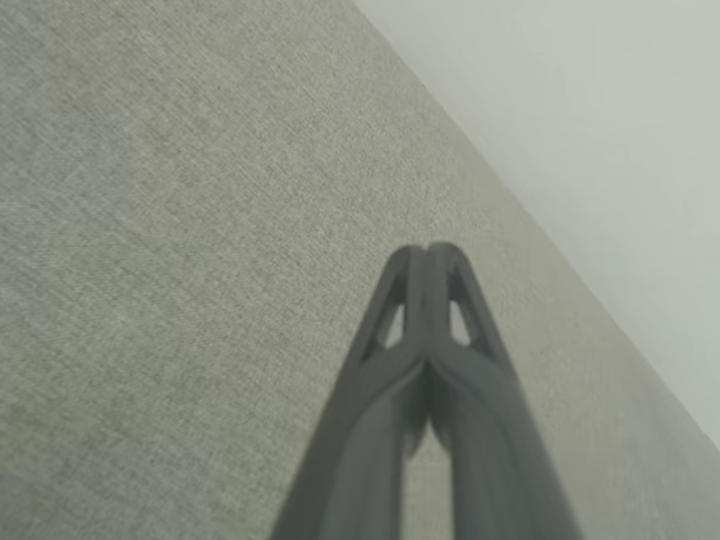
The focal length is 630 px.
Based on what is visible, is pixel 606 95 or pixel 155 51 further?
pixel 606 95

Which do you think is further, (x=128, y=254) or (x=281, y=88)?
(x=281, y=88)

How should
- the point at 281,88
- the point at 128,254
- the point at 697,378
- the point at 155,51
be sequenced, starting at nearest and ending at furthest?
1. the point at 128,254
2. the point at 155,51
3. the point at 281,88
4. the point at 697,378

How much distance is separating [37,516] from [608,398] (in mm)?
347

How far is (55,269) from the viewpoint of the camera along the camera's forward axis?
178mm

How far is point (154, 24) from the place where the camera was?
23.9cm

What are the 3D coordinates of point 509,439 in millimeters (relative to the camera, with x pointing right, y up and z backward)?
(16, -18, -69)

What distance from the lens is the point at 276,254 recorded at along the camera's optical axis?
238 mm

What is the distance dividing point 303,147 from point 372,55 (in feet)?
0.424

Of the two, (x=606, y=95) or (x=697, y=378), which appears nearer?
(x=606, y=95)

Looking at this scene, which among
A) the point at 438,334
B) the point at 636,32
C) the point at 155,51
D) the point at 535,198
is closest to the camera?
the point at 438,334

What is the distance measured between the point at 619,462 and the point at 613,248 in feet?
1.263

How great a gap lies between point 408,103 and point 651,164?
1.197ft

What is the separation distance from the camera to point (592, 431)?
0.367 m

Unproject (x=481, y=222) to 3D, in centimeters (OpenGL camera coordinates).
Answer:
(7.4, 3.0, -37.7)

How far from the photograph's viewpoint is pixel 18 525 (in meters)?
0.154

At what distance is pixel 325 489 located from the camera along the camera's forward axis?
0.214ft

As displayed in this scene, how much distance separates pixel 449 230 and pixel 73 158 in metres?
0.196

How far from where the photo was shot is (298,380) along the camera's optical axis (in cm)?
22.3

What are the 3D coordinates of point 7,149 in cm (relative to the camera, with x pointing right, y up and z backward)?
(-9.4, 3.3, -18.1)

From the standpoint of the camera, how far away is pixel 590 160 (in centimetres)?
63.4

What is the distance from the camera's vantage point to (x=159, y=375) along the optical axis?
0.188 metres

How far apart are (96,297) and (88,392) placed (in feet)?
0.085
